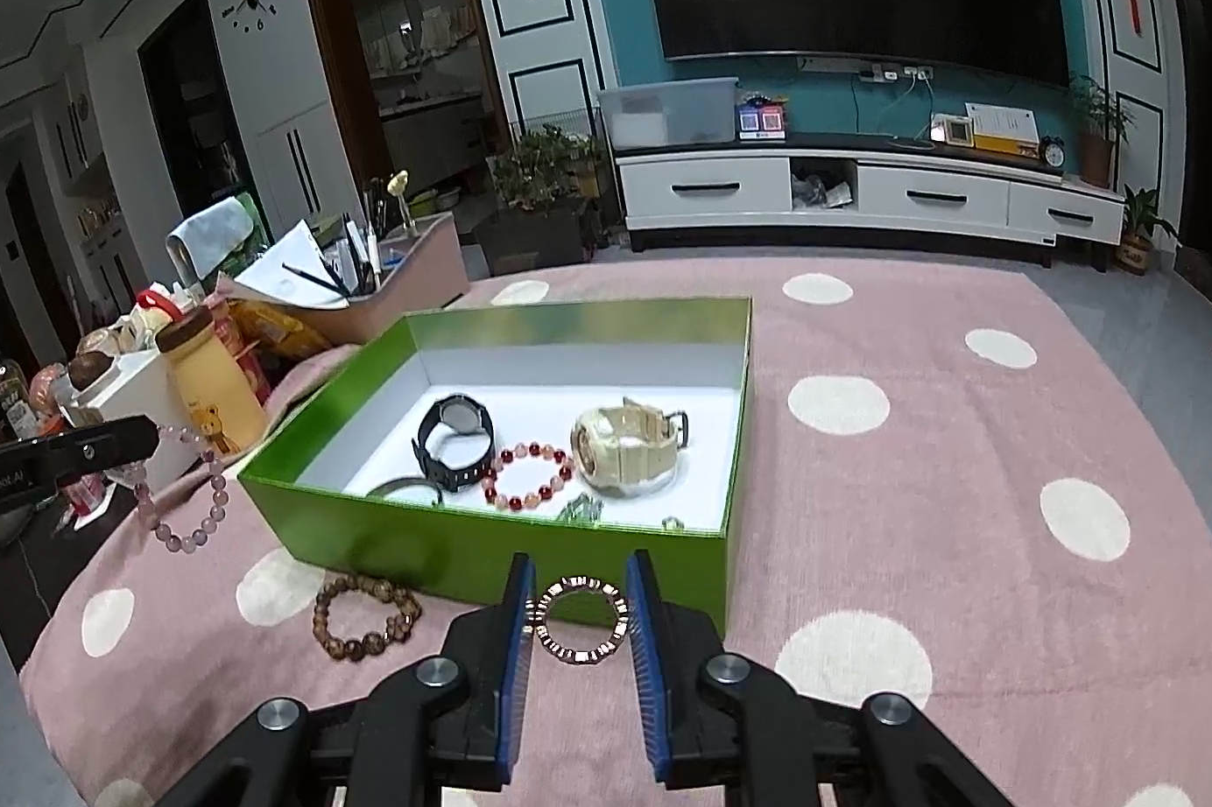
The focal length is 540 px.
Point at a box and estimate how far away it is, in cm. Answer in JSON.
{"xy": [677, 113], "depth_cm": 160.5}
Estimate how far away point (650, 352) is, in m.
0.378
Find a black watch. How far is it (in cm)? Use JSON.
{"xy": [462, 413], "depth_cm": 37.9}
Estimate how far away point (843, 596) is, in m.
0.228
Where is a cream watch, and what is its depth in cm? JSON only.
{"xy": [628, 445], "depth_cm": 29.4}
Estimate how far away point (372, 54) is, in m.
3.219
